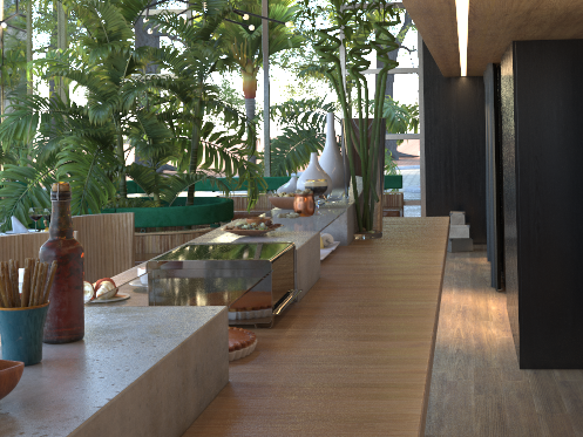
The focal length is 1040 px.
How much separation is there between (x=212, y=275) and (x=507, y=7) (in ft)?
7.44

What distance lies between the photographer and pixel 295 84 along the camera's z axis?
42.4ft

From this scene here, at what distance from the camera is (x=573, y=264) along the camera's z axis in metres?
6.37

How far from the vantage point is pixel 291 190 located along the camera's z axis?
4.53 meters

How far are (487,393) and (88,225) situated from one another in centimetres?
242

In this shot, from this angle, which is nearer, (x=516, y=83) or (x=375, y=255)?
(x=375, y=255)

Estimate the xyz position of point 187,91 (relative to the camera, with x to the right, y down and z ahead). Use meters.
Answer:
(-0.94, -1.14, 9.36)

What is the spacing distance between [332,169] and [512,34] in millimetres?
1839

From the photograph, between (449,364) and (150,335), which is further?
(449,364)

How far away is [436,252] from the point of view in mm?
4014

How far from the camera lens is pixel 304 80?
12901 millimetres

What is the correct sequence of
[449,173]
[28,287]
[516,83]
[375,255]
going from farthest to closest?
[449,173] → [516,83] → [375,255] → [28,287]

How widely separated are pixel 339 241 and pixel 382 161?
0.44 meters

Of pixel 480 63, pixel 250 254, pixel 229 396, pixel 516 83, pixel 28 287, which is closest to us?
pixel 28 287

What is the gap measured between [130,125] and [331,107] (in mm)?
3925

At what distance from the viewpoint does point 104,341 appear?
1.87 m

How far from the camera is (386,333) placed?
2.58 m

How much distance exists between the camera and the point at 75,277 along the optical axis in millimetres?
1858

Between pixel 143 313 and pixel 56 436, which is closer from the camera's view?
pixel 56 436

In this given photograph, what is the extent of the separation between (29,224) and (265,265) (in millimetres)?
6693

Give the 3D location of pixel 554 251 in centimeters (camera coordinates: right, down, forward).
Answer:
(161, 20, 638)

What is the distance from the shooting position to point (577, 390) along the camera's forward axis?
5.96m

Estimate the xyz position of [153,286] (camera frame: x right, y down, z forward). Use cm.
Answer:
(-31, 15, 245)
